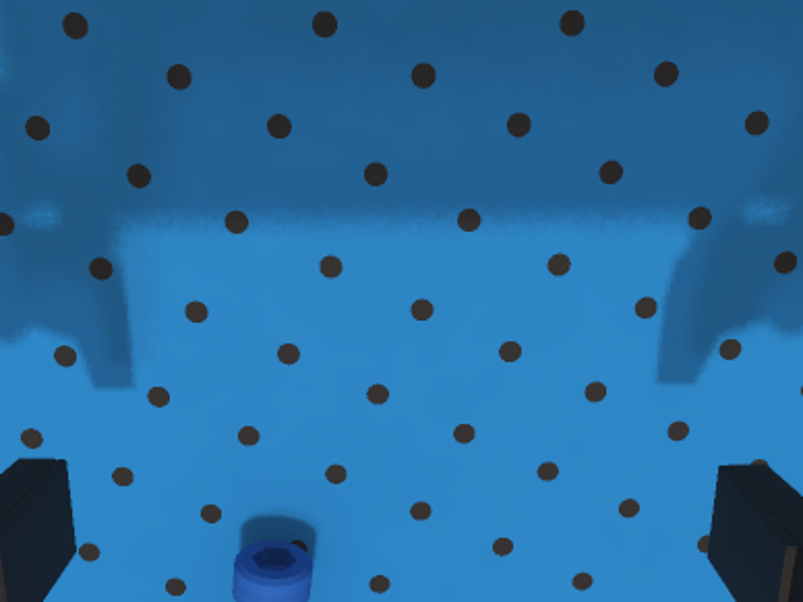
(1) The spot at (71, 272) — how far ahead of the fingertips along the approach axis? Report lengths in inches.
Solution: 1.4 inches
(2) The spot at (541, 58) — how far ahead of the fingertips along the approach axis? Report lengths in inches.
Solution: 1.5 inches
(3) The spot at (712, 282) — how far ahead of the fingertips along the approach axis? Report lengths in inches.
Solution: 1.5 inches
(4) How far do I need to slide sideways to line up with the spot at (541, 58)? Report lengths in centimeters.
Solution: right 2.6 centimeters
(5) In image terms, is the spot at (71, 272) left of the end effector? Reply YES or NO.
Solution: YES
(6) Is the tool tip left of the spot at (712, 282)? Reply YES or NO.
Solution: YES
